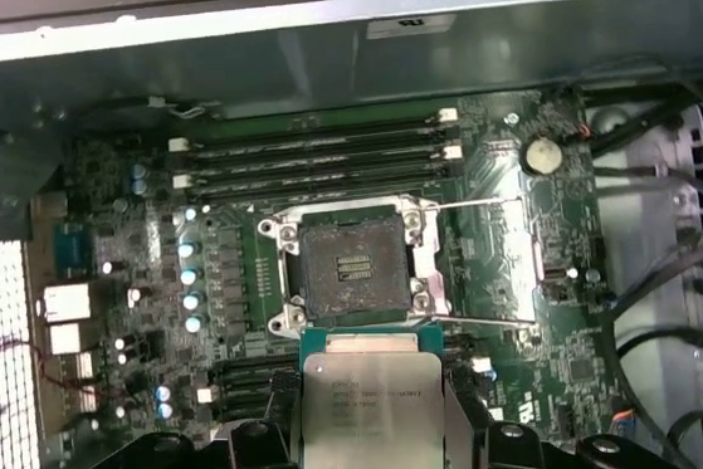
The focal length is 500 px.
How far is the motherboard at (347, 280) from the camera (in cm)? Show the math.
Real size ≈ 28.4 cm
Endpoints: (92, 296), (604, 264)
Apparent size = √((604 - 92)² + (296 - 264)²) = 513 px
Depth = focal length × real size / apparent size = 500 × 28.4 / 513 = 27.7 cm
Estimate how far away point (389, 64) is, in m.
0.221
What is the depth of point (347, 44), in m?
0.187
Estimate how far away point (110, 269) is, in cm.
27.0
